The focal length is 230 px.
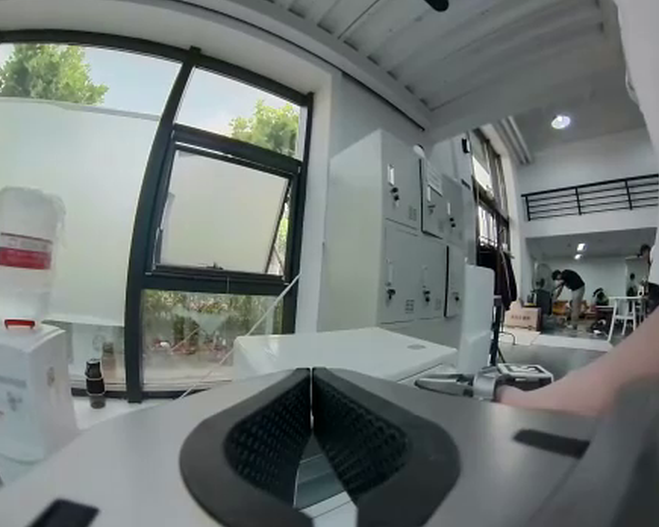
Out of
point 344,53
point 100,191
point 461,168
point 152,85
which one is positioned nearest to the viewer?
point 100,191

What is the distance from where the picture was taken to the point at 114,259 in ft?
2.963

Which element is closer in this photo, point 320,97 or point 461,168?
point 320,97

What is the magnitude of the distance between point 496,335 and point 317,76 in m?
3.067

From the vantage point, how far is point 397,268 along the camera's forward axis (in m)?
1.002

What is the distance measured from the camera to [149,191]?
0.932 meters

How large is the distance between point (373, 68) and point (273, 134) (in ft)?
3.295

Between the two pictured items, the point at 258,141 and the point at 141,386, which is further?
the point at 258,141

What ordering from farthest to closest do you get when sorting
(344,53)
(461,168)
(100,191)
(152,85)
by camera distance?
(461,168)
(344,53)
(152,85)
(100,191)

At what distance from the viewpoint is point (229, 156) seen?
128.0 cm

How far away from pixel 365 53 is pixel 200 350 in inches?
97.91

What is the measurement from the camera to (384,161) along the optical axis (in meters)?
0.984

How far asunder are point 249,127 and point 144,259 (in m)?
1.088

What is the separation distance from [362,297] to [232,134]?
51.33 inches

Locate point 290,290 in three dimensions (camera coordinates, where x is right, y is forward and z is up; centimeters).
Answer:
(-25.3, 145.3, -17.2)

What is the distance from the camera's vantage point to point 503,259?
8.710 feet

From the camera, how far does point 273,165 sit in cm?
142.0

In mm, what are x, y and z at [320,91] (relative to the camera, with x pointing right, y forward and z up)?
(-47, 1503, 1318)

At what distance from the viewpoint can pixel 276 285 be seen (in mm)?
1401

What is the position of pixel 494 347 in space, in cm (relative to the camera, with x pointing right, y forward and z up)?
(187.5, 224.4, -94.6)

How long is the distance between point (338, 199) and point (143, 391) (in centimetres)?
149.7

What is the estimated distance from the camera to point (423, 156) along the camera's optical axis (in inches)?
46.95

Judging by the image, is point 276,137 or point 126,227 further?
point 276,137
